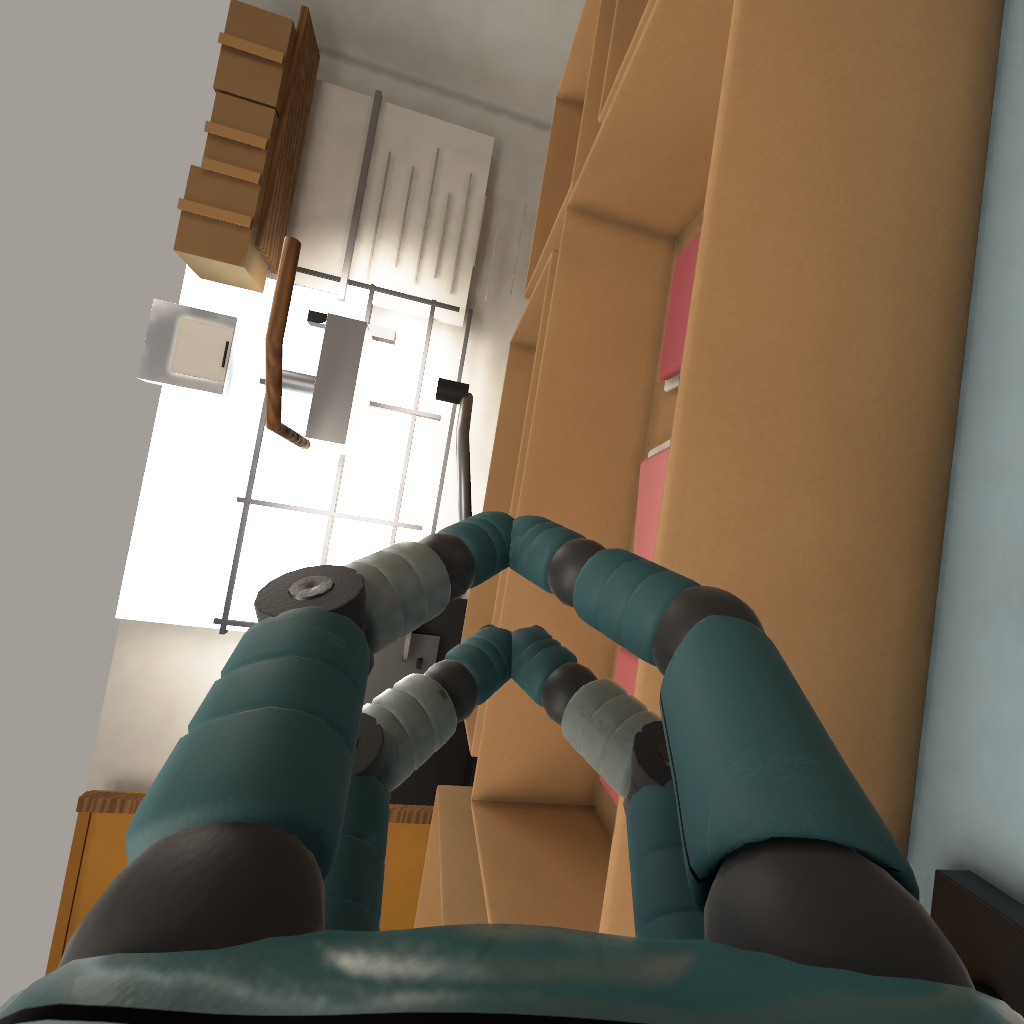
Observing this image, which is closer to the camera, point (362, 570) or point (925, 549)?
point (362, 570)

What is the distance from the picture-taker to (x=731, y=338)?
360 mm

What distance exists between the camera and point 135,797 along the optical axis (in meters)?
2.52

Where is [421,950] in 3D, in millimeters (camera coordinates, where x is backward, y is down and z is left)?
(-31, 31, 6)

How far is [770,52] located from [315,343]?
9.626ft

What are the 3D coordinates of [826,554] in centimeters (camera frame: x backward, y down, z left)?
(-37.4, 3.6, -26.8)

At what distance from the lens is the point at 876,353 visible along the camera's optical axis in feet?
1.27

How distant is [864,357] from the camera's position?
1.261ft

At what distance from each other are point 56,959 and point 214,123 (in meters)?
4.69

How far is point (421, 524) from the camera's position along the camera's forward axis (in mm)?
3052

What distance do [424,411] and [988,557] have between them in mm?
2979

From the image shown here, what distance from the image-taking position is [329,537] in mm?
2786

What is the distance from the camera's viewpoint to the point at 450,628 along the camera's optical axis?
2031 millimetres

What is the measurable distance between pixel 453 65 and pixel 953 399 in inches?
154.90

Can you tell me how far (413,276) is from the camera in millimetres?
2920

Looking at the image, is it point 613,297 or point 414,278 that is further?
point 414,278

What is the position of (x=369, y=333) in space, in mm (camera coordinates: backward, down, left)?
(-2194, -894, 714)

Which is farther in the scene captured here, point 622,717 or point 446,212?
point 446,212

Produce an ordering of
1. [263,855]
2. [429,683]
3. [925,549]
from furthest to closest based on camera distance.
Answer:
[925,549] → [429,683] → [263,855]

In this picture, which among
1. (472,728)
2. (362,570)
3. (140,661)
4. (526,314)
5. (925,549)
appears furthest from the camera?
(140,661)

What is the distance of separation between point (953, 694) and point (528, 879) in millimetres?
658

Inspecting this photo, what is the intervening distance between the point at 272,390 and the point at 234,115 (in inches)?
74.50

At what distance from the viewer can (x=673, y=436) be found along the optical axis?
1.159 feet
